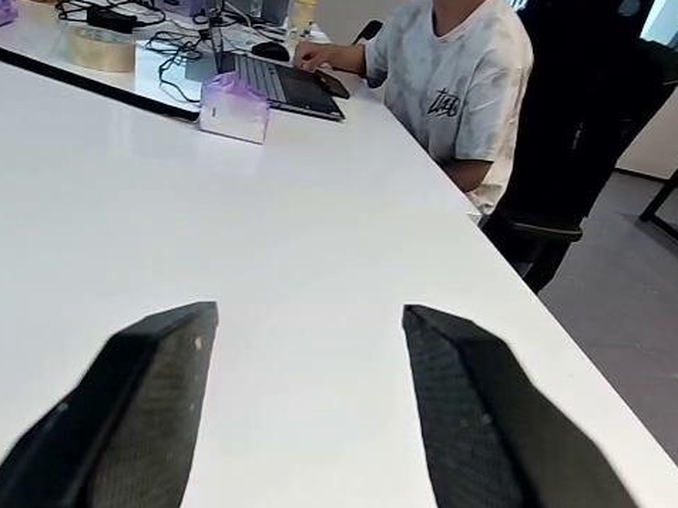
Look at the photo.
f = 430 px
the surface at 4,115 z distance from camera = 501 millimetres.
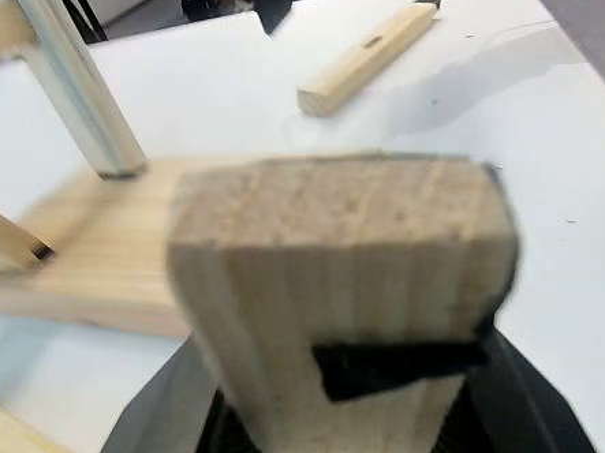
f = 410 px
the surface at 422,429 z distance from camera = 60 millimetres.
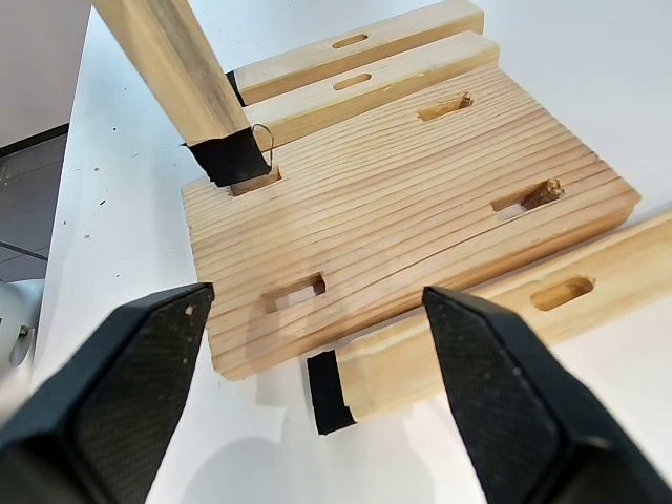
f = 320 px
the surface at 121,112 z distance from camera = 298 millimetres.
